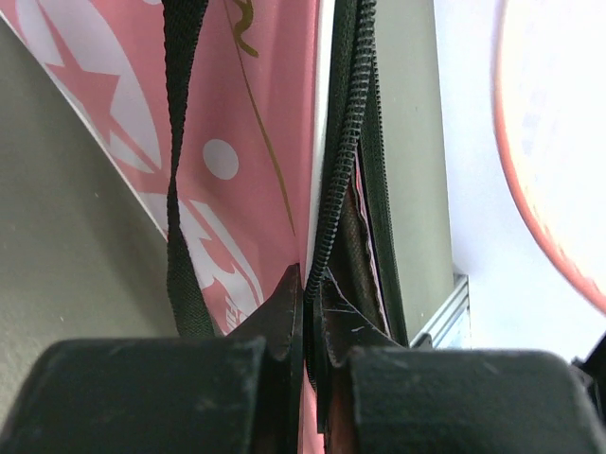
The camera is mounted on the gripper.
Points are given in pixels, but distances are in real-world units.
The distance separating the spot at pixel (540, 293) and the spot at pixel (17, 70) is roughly 82.2cm.
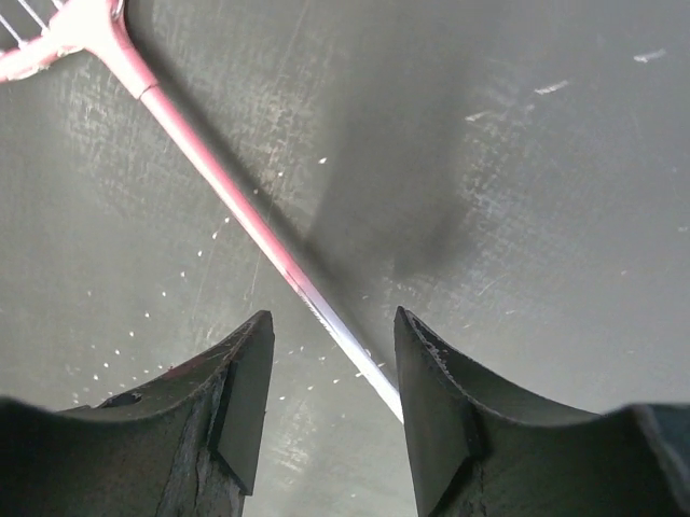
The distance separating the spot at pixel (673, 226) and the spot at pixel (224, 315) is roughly 17.2cm.
